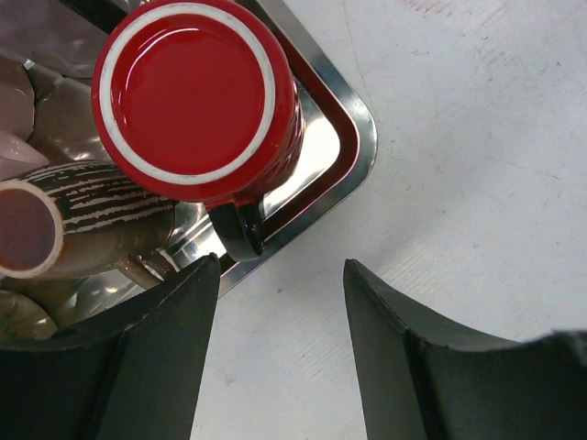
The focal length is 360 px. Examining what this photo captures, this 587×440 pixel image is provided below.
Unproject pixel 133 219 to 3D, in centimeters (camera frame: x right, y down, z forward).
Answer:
(-8.3, -0.3, 18.6)

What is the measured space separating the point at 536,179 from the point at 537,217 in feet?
0.08

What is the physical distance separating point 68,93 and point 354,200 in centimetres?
19.5

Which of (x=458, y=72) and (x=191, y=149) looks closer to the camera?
(x=191, y=149)

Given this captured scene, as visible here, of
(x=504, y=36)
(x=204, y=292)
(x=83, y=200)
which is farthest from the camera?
(x=504, y=36)

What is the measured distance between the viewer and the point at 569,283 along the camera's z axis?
0.719 feet

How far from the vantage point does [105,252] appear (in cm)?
17.3

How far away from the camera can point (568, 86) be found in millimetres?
207

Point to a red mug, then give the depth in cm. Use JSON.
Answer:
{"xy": [188, 97], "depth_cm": 14.0}

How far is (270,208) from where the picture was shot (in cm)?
22.6

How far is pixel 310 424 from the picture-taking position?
242 millimetres

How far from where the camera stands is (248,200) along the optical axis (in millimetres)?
171

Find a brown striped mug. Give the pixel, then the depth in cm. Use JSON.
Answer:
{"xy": [92, 220], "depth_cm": 16.1}

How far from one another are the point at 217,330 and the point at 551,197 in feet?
0.73

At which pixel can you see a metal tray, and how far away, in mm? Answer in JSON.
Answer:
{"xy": [362, 137], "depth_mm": 214}

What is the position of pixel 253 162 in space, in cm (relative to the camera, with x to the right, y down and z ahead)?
(-1.6, -2.4, 14.2)

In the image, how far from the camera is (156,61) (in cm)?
13.9

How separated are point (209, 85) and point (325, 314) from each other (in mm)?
155

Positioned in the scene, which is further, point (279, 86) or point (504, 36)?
point (504, 36)

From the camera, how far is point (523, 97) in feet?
0.69
